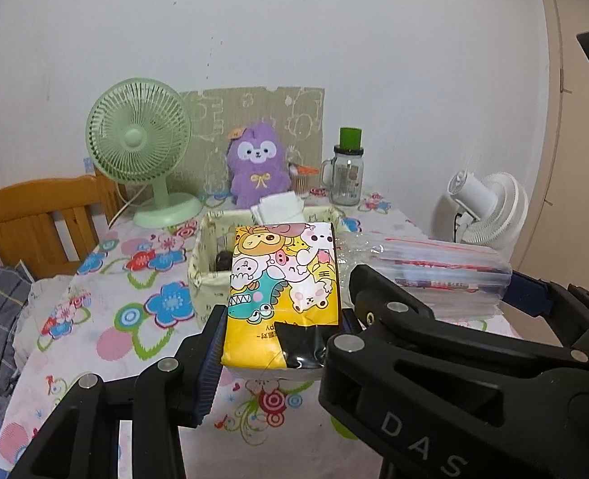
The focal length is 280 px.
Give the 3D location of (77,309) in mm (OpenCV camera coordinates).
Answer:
(-334, 108, 321)

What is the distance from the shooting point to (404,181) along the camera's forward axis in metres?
0.832

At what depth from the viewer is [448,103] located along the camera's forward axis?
0.723 m

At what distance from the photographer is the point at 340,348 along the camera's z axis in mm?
65

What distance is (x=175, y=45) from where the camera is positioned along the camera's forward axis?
0.516m

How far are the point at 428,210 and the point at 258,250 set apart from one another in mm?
932

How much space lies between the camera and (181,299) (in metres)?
0.368

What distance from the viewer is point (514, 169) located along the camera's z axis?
898 millimetres

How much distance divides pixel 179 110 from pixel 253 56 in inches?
11.13

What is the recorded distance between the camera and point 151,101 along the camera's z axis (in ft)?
1.318

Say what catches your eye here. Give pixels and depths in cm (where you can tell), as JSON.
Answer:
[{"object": "bench", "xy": [30, 205]}, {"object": "fabric box", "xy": [200, 268]}, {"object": "cartoon-printed tissue pack", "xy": [283, 282], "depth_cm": 11.5}]

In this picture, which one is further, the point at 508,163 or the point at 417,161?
the point at 508,163

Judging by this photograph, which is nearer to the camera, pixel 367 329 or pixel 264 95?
pixel 367 329

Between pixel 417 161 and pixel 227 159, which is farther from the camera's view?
pixel 417 161

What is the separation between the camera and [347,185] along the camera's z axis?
2.106 feet

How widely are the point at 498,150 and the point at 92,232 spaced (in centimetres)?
146.9

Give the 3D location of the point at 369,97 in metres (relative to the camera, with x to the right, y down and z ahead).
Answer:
(0.212, -0.395, 0.682)

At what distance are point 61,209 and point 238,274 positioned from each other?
33.12 inches
